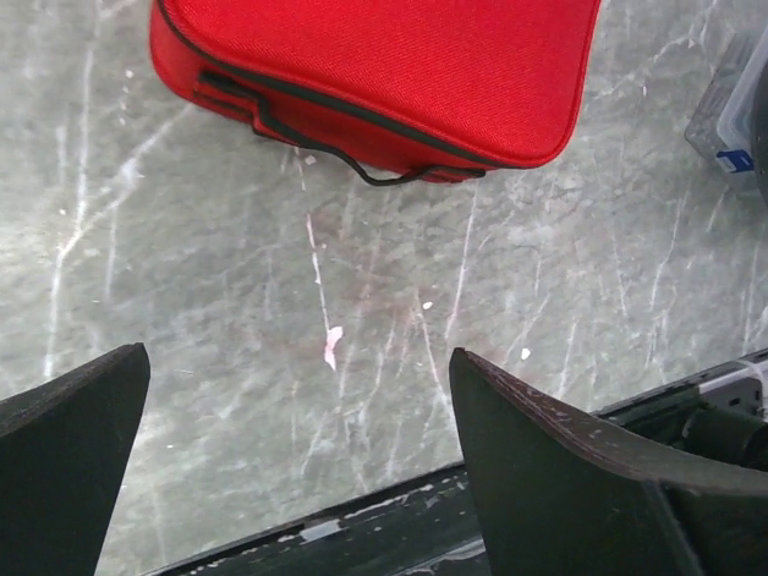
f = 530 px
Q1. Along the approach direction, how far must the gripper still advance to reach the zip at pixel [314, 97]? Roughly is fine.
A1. About 171 millimetres along the axis.

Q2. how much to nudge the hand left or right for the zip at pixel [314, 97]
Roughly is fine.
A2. It comes to 2 millimetres to the right.

